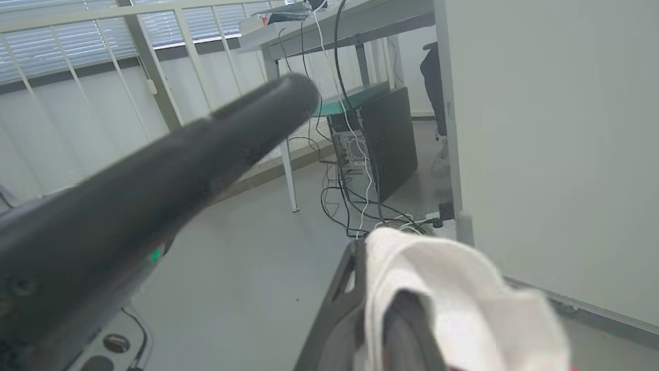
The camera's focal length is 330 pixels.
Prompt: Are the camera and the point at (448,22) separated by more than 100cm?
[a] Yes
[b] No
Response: b

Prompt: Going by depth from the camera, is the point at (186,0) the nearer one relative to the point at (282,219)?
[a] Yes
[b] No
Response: b

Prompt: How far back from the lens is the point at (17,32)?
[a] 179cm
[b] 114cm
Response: a

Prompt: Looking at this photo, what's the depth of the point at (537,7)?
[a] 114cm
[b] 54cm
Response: b

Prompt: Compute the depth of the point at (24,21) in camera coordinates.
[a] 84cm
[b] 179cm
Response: b

